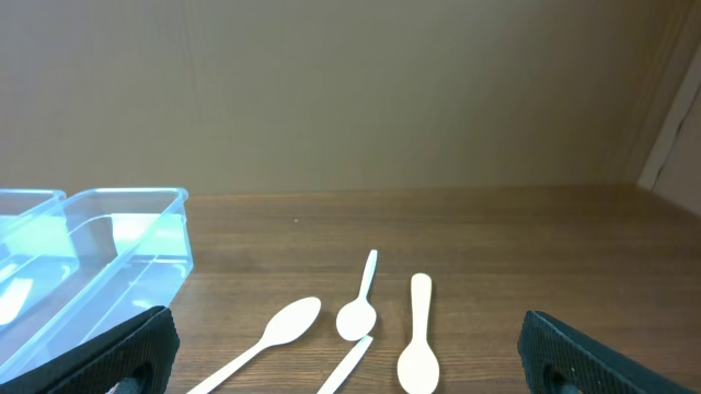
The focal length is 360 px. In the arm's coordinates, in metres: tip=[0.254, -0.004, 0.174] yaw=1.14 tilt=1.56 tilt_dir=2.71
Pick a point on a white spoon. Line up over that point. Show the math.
White spoon: pixel (288, 324)
Spot straight below the gripper: below the picture
Gap right in the picture ≈ -0.060 m
Gap up in the picture ≈ 0.187 m
Picture right, in the arm's axes = (cos(yaw), sin(yaw)) = (cos(1.14), sin(1.14)) = (0.418, 0.909)
Picture up, in the arm's axes = (-sin(yaw), cos(yaw)) = (-0.909, 0.418)
Move = gap right × picture right + gap up × picture up = -0.060 × (0.418, 0.909) + 0.187 × (-0.909, 0.418) = (-0.195, 0.024) m
Target = tip + move = (0.254, -0.004) + (-0.195, 0.024) = (0.059, 0.020) m
Distance to move = √((-0.195)² + 0.024²) = 0.196 m
Lined up before the move (within 0.02 m)? 0.196 ≥ 0.02, so no
